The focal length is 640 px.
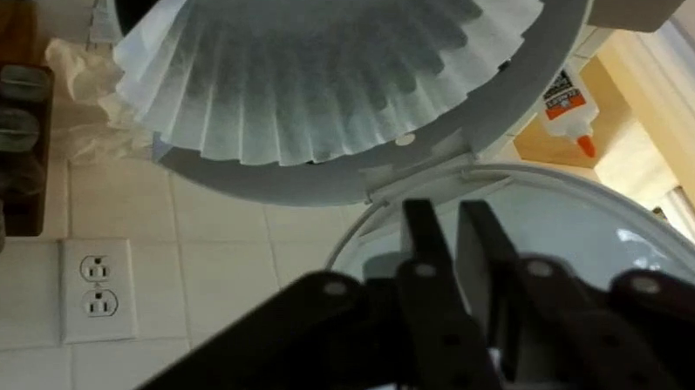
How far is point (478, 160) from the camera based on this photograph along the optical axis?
0.375 metres

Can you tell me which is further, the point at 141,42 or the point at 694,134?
the point at 694,134

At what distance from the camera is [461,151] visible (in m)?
0.370

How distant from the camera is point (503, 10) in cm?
24.9

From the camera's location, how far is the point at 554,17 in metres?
0.307

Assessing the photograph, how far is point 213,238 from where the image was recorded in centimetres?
77.2

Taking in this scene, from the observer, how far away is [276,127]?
0.931ft

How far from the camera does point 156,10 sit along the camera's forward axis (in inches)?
8.16

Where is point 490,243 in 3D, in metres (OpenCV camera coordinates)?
(0.032, 0.011, 0.145)

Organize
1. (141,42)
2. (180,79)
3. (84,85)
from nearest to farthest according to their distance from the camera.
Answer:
1. (141,42)
2. (180,79)
3. (84,85)

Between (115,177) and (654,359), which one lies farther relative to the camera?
(115,177)

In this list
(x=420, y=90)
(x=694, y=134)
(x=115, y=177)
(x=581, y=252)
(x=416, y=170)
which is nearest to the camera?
(x=420, y=90)

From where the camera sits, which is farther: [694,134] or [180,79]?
[694,134]

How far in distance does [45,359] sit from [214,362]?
23.24 inches

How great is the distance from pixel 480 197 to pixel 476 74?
0.382 feet

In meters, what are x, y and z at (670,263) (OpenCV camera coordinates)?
(0.156, 0.033, 0.315)

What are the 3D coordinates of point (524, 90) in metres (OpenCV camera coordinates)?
(0.097, -0.058, 0.350)

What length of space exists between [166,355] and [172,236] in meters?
0.140

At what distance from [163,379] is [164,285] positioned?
2.108ft

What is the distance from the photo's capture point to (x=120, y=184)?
0.743 meters

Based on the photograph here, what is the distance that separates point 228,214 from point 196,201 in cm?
4.2

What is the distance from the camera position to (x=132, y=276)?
0.695 m

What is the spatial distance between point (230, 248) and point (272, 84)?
51.8 cm
